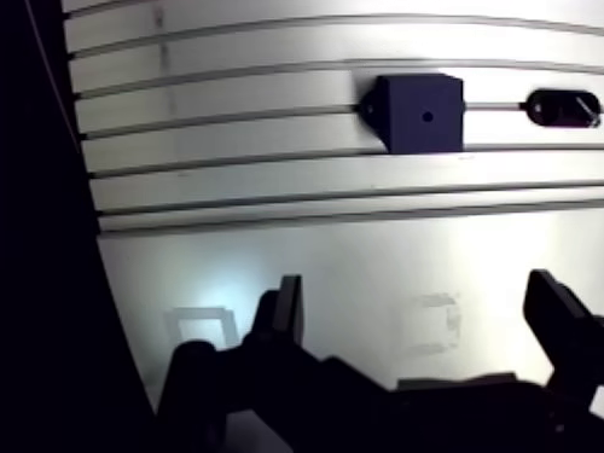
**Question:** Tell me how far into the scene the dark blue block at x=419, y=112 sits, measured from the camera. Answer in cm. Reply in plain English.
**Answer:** The dark blue block at x=419, y=112 lies at roughly 43.3 centimeters from the camera.

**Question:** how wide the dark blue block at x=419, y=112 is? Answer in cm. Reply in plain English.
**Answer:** The dark blue block at x=419, y=112 measures 7.9 centimeters across.

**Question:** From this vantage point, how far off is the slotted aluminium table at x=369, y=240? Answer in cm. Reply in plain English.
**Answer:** The slotted aluminium table at x=369, y=240 is at a depth of 55.1 centimeters.

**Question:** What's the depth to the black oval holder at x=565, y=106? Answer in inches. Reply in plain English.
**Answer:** The distance from the camera to the black oval holder at x=565, y=106 is 18.9 inches.

